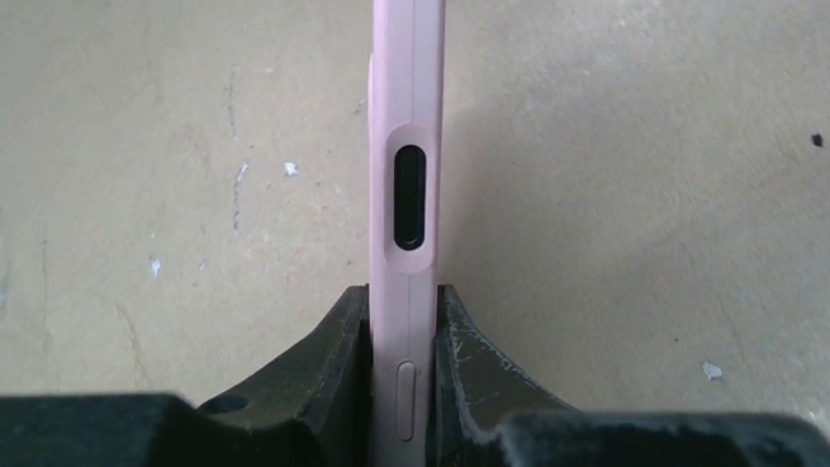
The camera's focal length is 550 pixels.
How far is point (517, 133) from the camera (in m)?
0.195
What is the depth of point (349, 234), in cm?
20.4
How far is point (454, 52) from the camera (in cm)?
20.6
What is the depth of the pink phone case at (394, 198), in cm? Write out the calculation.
Real size ≈ 1.2 cm
Edges: (368, 198), (439, 200)
Apparent size = √((439 − 368)² + (200 − 198)²) = 71 px
Distance = focal length × real size / apparent size = 550 × 1.2 / 71 = 9.3 cm
